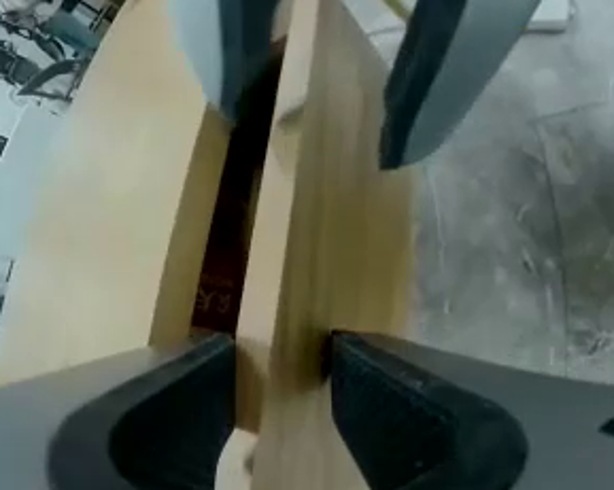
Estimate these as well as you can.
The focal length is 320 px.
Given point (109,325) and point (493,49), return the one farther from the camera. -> point (109,325)
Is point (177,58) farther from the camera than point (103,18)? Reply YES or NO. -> NO
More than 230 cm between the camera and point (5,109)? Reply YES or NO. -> YES
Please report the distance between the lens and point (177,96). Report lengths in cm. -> 13.2
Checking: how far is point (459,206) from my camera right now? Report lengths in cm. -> 48.9
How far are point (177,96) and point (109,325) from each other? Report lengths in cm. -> 10.7
